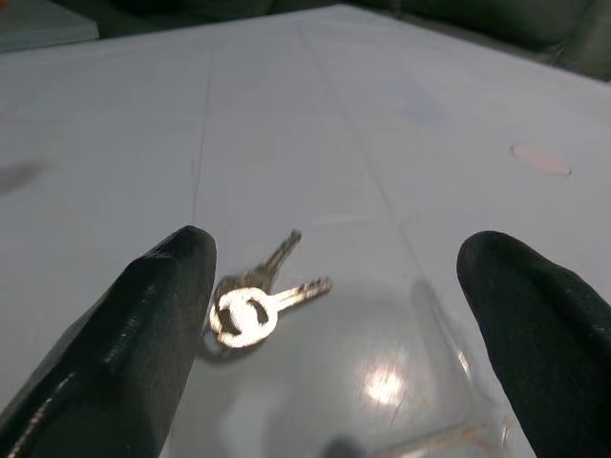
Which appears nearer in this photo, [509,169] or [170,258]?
[170,258]

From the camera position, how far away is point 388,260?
18.9 cm

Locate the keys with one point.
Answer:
(253, 301)

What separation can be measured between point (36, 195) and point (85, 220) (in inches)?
1.23

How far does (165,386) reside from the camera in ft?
0.225

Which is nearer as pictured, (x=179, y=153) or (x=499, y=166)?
(x=179, y=153)

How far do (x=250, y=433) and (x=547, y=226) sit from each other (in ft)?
0.711

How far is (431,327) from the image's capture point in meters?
0.162

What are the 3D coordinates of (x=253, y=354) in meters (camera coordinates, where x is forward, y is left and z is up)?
(0.137, 0.018, -0.045)

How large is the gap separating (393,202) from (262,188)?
0.078 m

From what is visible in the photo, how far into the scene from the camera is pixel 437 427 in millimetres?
130

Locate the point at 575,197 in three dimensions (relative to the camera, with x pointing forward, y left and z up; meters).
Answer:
(0.278, -0.194, 0.021)

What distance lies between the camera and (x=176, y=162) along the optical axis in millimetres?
224

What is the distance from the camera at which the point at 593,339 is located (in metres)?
0.060

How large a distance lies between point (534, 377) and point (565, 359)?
0.033 feet

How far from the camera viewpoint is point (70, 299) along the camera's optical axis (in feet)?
0.472

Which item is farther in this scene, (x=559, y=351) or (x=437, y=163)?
(x=437, y=163)

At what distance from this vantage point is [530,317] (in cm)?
7.3
